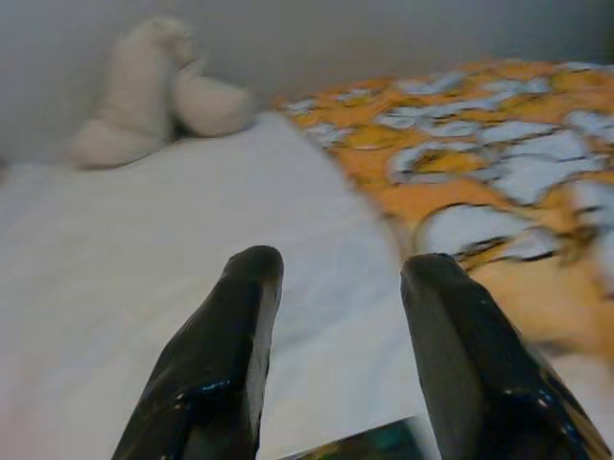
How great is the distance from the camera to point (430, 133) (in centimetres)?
75.6

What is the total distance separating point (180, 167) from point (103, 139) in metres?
0.235

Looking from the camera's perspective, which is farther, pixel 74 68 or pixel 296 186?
pixel 74 68

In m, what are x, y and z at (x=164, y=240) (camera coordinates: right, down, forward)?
(-0.214, 0.013, 0.572)

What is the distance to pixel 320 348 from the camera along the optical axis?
0.350 metres

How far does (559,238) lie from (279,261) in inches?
13.12

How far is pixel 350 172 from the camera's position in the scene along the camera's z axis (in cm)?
66.1

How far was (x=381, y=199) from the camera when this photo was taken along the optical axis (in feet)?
1.825

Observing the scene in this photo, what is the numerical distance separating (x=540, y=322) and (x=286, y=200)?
403mm

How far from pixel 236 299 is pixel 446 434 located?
0.048 metres

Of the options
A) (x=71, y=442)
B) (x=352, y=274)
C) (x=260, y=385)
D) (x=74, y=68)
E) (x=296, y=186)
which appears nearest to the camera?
(x=260, y=385)

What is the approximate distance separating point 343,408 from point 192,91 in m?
0.866

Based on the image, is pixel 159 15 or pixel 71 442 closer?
pixel 71 442

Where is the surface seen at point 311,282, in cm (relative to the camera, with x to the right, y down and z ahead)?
(0.1, 5.7, 43.1)

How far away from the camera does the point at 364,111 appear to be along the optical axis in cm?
93.8

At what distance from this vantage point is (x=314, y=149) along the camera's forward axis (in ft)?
2.623

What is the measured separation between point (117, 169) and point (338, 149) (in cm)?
50.8

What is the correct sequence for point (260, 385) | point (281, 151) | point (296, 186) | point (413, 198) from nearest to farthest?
point (260, 385)
point (413, 198)
point (296, 186)
point (281, 151)

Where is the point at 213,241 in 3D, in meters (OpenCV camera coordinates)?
(-0.135, 0.016, 0.545)

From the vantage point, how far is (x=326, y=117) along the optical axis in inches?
37.12

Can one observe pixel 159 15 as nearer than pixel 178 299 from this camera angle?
No

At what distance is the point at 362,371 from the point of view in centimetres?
32.1

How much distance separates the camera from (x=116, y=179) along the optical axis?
2.711 feet
